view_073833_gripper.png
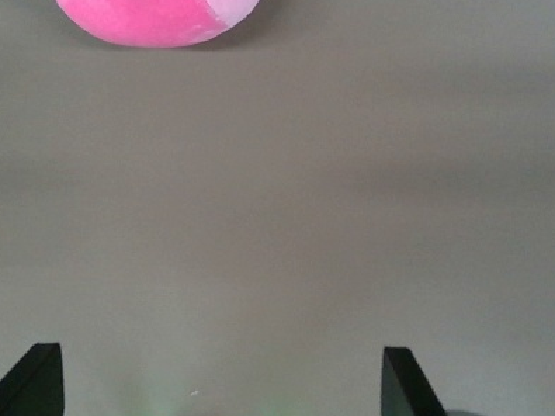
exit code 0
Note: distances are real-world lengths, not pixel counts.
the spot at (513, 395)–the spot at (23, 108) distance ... 25.8 inches.
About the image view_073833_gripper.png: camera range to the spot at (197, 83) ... 20.0 inches.
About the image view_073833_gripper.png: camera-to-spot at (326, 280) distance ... 24.1 inches.
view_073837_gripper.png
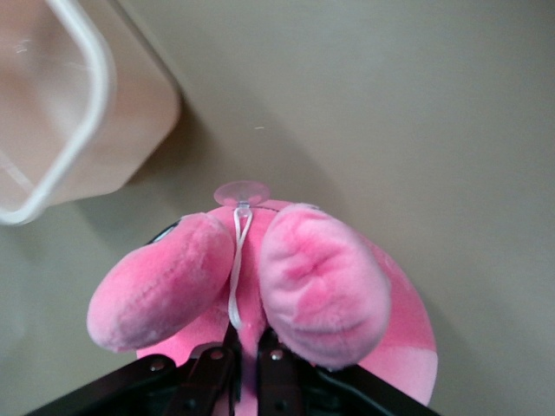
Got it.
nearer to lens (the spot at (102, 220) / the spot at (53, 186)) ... The spot at (53, 186).
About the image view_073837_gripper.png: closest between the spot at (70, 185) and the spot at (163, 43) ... The spot at (70, 185).
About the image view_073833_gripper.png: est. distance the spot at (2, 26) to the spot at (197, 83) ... 7.3 inches.
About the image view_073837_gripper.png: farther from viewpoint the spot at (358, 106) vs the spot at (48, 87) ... The spot at (48, 87).
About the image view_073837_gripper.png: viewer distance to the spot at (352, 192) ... 14.1 inches.
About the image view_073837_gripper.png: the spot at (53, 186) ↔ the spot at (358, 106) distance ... 12.4 inches.
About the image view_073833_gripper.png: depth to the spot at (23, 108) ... 20.2 inches.
